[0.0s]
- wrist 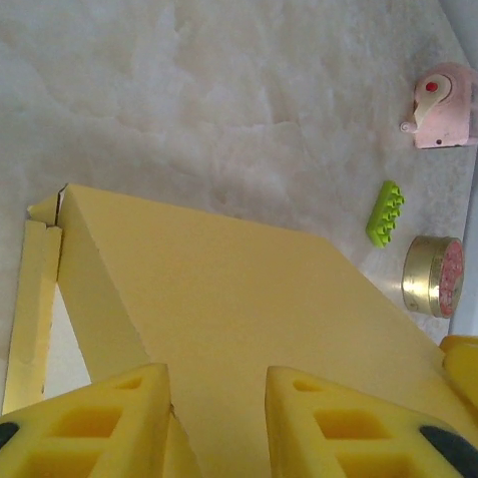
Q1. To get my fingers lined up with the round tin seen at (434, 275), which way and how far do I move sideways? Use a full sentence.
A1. Seen from the wrist camera, the round tin seen at (434, 275) is offset from the fingertips by 24.3 cm right.

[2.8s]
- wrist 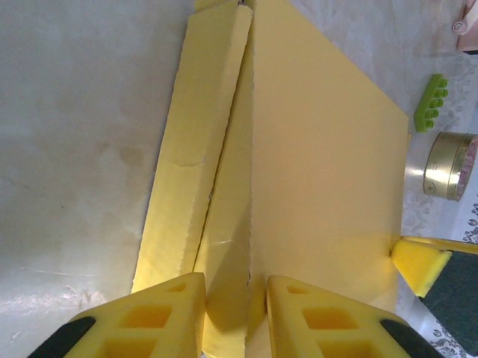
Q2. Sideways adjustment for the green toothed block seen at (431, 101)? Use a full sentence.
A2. To be in line with the green toothed block seen at (431, 101), the fingertips should slide 22.1 cm right.

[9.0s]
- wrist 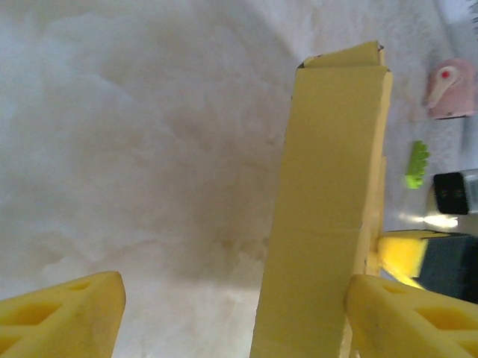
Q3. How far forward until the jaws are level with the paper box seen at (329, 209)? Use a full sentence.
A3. Measured along the approach axis, the fingertips are short of the paper box seen at (329, 209) by 1.7 cm.

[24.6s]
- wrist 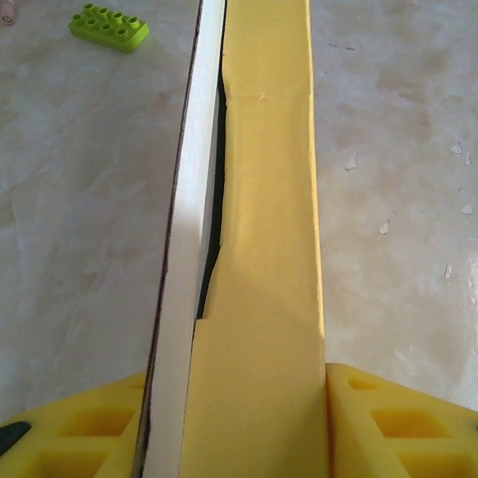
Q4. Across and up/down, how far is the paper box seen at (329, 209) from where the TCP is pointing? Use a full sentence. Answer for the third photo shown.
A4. Depth aside, aligning with the paper box seen at (329, 209) needs a move of 3.2 cm right and 1.9 cm up.

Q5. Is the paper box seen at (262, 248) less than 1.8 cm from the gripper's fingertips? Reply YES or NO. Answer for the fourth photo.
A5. NO

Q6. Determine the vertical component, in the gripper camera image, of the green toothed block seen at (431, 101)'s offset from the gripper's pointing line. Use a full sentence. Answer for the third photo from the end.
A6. In the gripper frame, the vertical correction needed to align with the green toothed block seen at (431, 101) is 0.8 cm up.

